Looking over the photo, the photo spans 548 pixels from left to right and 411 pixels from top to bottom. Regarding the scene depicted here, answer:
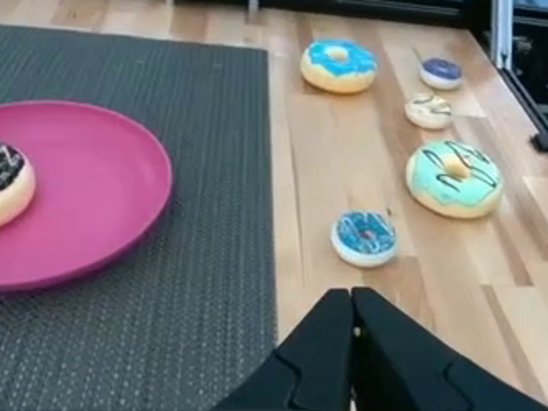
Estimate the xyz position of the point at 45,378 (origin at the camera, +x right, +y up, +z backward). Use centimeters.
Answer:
(-12.6, -9.6, -29.8)

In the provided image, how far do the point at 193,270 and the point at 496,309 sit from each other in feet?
0.70

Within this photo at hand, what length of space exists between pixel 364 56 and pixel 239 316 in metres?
0.36

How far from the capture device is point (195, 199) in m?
0.42

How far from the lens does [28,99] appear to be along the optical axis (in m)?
0.50

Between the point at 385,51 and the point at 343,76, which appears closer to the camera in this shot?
the point at 343,76

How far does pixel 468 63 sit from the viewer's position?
67.4cm

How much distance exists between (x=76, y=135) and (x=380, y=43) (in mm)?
409

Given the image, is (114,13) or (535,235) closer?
(535,235)

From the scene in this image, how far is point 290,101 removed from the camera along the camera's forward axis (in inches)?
21.67

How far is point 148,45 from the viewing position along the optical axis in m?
0.61

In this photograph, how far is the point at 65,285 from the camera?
348mm

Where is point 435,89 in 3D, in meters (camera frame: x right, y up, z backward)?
(0.187, 0.134, -0.610)

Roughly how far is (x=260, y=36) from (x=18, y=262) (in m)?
0.42

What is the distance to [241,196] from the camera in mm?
430

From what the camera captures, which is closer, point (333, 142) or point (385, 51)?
point (333, 142)

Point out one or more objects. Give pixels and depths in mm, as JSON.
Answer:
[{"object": "light blue donut", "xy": [339, 64], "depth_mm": 562}, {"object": "pale green donut", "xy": [455, 178], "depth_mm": 433}]

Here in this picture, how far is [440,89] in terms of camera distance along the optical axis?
0.61 m
